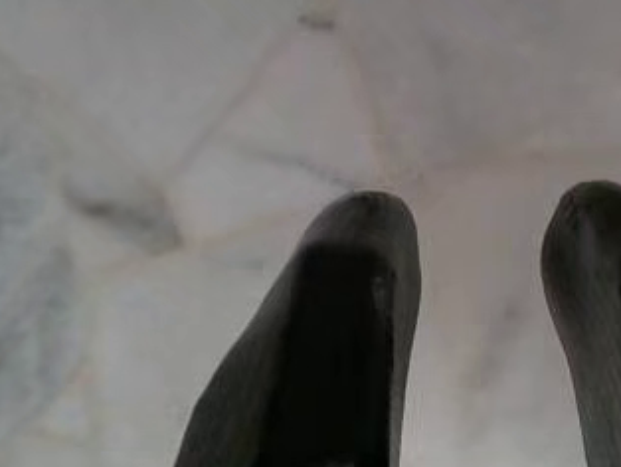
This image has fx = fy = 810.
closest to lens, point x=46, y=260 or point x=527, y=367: point x=527, y=367
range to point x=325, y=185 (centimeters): 73
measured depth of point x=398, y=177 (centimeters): 71
